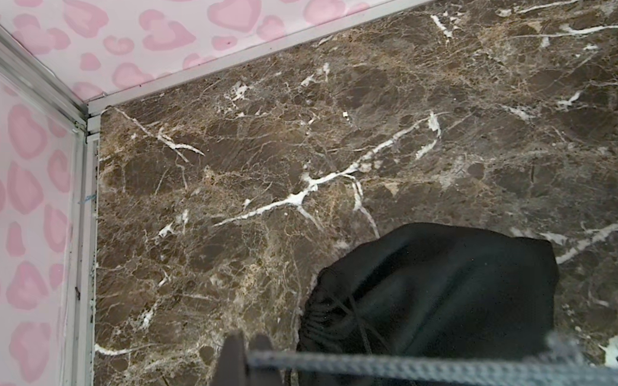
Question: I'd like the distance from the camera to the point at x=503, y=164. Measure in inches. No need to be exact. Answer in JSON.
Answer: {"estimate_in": 18}

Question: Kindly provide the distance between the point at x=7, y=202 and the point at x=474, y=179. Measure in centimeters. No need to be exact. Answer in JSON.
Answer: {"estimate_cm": 53}

